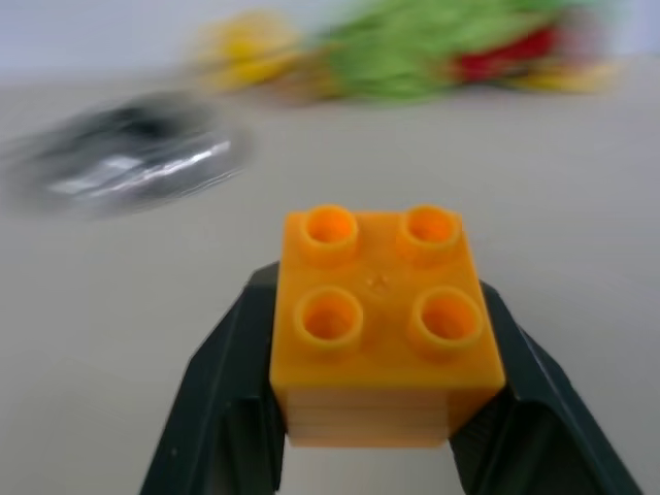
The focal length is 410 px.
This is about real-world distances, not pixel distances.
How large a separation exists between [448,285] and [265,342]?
3.2 centimetres

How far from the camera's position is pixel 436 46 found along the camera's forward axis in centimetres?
37.4

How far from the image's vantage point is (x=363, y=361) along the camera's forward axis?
60 mm

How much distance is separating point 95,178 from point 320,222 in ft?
0.773

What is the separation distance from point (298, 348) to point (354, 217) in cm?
2.6

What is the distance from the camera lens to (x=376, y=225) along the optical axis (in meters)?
0.076

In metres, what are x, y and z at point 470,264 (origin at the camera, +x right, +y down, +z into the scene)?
(0.025, 0.003, 0.071)

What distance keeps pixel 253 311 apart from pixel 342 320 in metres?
0.017

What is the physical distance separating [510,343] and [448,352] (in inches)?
0.59

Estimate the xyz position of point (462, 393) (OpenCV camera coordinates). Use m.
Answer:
(0.020, 0.022, 0.060)

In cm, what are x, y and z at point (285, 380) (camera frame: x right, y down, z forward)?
(-0.7, 1.9, 5.9)

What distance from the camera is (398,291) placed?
0.221 feet

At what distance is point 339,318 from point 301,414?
18 millimetres

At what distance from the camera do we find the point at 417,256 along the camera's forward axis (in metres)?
0.070

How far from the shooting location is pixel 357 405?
0.065 metres

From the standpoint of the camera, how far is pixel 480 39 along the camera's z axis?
374 mm

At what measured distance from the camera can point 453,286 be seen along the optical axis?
2.68 inches

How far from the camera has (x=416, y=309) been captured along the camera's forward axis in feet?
0.202
